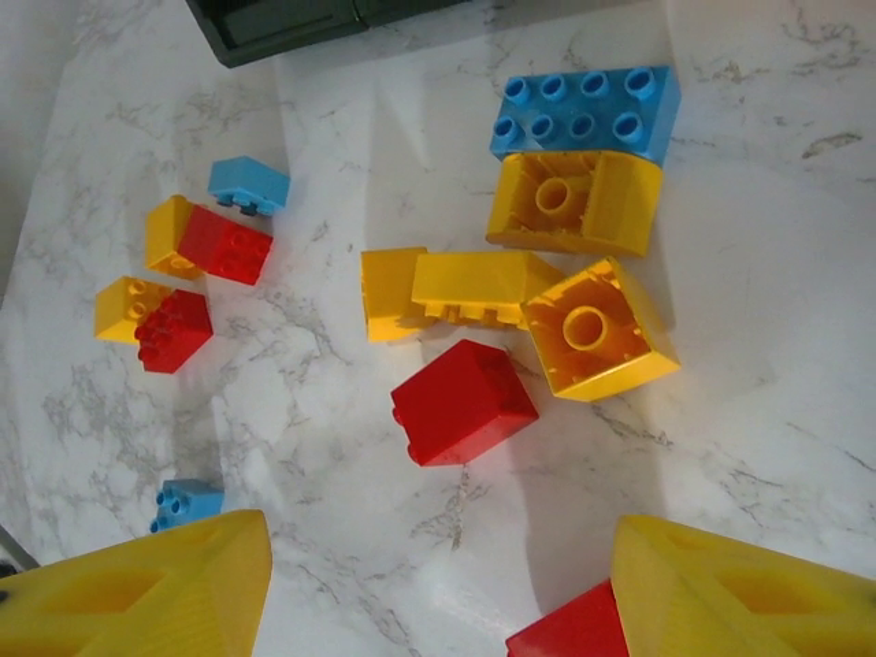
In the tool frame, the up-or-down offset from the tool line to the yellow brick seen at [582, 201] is 3.5 centimeters up.
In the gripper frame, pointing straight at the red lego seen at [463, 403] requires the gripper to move down.
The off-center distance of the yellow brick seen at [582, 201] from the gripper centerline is 4.9 centimeters right.
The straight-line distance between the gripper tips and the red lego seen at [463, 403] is 9.6 centimeters.
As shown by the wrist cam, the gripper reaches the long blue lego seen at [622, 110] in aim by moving up.
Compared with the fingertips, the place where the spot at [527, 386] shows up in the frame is higher.
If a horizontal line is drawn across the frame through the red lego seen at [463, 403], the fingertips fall below it.
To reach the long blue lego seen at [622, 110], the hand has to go right.
